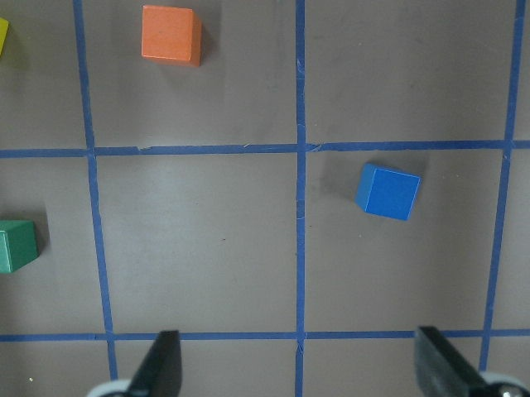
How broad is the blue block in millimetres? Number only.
63

